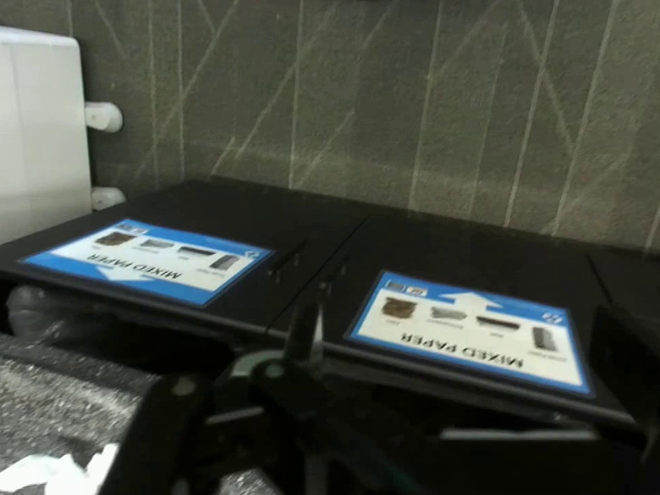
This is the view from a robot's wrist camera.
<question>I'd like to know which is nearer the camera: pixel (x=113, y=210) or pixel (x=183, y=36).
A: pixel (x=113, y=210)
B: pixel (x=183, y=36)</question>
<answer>A</answer>
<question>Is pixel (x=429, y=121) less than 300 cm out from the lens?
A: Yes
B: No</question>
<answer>A</answer>
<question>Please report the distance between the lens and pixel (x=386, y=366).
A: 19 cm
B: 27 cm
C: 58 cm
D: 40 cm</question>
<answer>C</answer>
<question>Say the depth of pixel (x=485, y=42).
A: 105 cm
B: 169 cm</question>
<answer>A</answer>
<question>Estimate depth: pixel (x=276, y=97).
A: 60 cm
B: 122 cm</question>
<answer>B</answer>
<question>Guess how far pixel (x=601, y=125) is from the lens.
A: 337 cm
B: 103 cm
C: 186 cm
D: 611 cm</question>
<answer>B</answer>
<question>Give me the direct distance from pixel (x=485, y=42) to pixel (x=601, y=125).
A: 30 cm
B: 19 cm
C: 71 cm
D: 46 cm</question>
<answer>A</answer>
